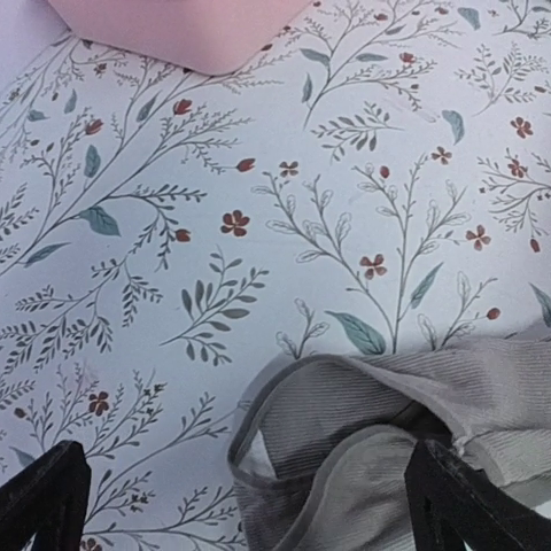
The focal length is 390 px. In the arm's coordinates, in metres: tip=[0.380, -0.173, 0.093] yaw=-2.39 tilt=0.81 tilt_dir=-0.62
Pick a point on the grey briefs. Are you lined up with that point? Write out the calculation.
Grey briefs: at (434, 419)
Spot straight below the gripper: (285, 440)
Error right in the picture ≈ 0.068 m
Error up in the picture ≈ 0.005 m
Picture right, in the arm's axes = (cos(yaw), sin(yaw)) = (cos(-2.39), sin(-2.39)) = (-0.731, -0.683)
Picture up, in the arm's axes = (-sin(yaw), cos(yaw)) = (0.683, -0.731)
Move = error right · picture right + error up · picture up = 0.068 · (-0.731, -0.683) + 0.005 · (0.683, -0.731) = (-0.046, -0.050) m
New position = tip + move = (0.380, -0.173) + (-0.046, -0.050) = (0.334, -0.223) m
Distance to move = √((-0.046)² + (-0.050)²) = 0.068 m
Lined up (within 0.02 m)? 0.068 ≥ 0.02, so no
